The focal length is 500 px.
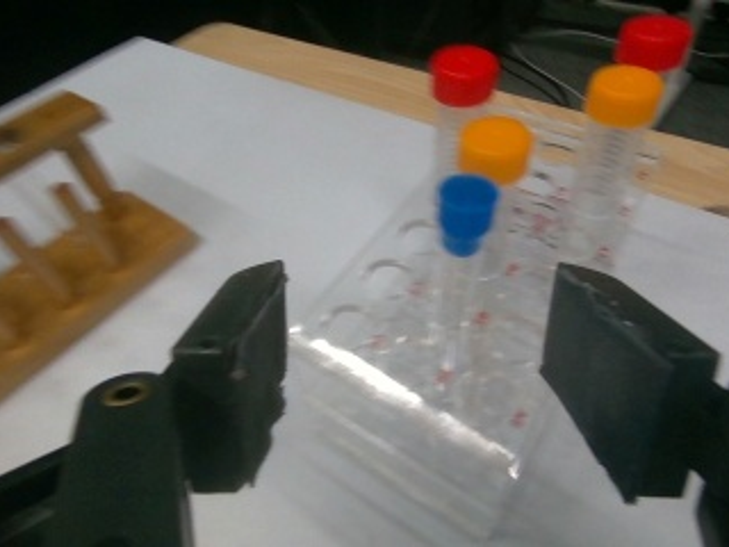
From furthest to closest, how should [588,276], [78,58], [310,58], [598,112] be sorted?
[78,58] → [310,58] → [598,112] → [588,276]

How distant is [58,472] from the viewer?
0.204 feet

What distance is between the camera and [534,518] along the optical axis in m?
0.184

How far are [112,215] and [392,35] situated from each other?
1364 mm

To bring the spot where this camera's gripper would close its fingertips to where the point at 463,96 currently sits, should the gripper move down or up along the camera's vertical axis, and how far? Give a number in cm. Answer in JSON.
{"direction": "up", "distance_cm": 6.2}

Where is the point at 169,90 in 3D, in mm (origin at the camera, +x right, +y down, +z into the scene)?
(-170, -161, 432)

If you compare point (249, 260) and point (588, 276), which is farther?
point (249, 260)

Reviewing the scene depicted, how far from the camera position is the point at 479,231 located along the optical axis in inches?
5.22

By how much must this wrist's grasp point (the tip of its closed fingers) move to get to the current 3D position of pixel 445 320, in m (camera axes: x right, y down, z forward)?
(0.017, 0.009, 0.050)

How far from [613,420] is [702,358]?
0.019 meters

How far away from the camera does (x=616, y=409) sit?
7.6 centimetres

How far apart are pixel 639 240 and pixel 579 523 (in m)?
0.157

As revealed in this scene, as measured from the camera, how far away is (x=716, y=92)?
1.428 meters

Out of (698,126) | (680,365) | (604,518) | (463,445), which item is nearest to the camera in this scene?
(680,365)

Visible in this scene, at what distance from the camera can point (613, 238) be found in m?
0.177

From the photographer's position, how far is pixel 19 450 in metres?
0.222

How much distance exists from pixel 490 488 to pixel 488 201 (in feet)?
0.296

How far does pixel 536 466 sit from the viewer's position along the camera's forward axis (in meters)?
0.196

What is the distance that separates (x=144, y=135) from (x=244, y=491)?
0.979 ft

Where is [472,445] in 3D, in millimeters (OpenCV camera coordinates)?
(29, 46, 132)

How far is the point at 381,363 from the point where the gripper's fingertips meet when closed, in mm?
46

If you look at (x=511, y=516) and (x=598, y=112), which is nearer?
(x=598, y=112)

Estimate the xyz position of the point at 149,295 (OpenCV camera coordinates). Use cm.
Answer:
(-12.0, 1.2, 27.6)

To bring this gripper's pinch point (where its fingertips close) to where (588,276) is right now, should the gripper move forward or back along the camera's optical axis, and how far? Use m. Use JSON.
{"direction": "back", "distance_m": 0.022}

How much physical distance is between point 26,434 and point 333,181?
0.216m

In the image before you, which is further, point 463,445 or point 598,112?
point 598,112

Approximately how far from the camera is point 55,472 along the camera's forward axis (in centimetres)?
6.2
